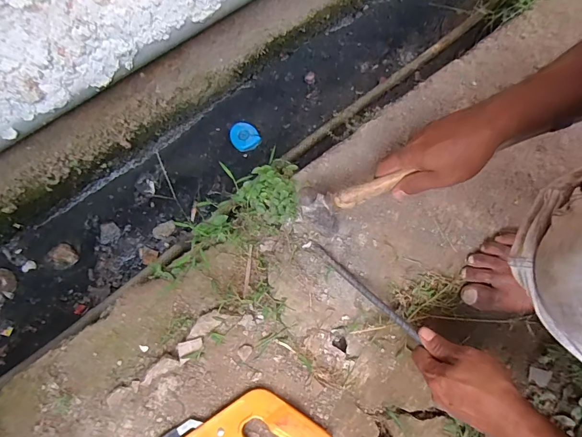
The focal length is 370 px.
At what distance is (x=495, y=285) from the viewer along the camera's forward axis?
1.680 feet

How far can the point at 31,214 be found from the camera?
25.55 inches

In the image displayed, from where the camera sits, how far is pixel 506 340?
0.519 meters

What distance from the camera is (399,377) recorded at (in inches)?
19.63

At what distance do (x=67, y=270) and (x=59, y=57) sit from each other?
39.1cm

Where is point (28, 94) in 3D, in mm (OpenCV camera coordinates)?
(-301, -142, 426)

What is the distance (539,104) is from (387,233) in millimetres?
245

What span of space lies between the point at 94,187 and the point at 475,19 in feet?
2.655

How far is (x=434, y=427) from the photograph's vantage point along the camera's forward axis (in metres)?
0.487

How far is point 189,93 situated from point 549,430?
26.17 inches

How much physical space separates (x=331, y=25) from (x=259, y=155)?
1.008 ft

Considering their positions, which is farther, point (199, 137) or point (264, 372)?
point (199, 137)

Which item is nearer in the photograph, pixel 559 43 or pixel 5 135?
pixel 5 135

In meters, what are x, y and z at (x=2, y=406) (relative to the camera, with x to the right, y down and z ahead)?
(-0.388, 0.252, 0.499)

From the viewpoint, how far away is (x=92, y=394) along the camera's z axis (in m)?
0.502

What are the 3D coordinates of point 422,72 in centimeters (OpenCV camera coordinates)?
(26.7, -29.7, 75.7)

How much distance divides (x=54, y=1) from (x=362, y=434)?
0.641 meters

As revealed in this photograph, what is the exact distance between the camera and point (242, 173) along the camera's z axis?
28.12 inches

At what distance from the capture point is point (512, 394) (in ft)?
1.185

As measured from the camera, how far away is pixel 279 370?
505 millimetres

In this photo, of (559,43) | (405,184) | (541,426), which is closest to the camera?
(541,426)

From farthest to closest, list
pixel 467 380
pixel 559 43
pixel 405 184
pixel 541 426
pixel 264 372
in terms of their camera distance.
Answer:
1. pixel 559 43
2. pixel 264 372
3. pixel 405 184
4. pixel 467 380
5. pixel 541 426

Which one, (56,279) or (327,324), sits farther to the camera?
(56,279)
